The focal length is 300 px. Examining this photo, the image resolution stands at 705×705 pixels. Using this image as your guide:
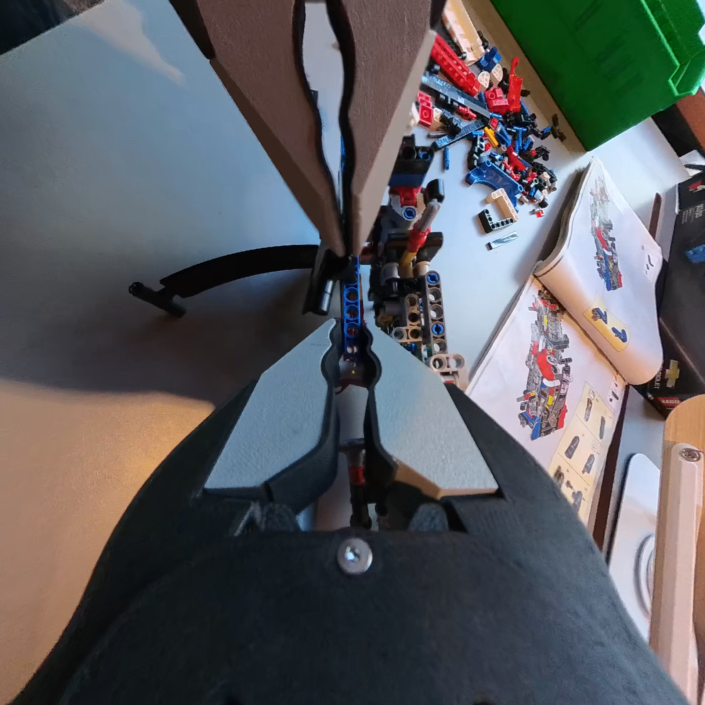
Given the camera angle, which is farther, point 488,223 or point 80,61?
point 488,223

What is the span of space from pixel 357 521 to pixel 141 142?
0.26 metres

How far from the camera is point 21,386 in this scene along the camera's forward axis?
0.15 metres

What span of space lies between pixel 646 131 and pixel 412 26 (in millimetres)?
744

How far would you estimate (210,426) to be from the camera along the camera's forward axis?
0.08 m

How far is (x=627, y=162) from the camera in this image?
473mm

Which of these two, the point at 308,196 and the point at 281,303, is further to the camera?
the point at 281,303

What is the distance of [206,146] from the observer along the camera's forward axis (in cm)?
20.5

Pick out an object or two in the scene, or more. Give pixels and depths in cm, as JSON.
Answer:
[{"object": "open manual", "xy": [553, 362], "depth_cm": 31.1}, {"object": "model", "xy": [412, 274], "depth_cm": 14.4}, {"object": "table", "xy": [114, 172], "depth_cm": 18.0}]

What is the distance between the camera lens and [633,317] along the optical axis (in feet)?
1.17

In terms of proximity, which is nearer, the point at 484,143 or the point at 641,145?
the point at 484,143

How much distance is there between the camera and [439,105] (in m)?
0.31

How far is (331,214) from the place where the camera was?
0.334 feet

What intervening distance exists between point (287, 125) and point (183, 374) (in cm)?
14.7

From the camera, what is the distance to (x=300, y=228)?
22.4 cm

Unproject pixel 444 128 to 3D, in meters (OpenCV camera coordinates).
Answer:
(0.095, -0.231, 0.305)

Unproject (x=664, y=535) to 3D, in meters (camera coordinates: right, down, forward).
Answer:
(0.258, 0.151, 0.244)

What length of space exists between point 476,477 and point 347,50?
117mm
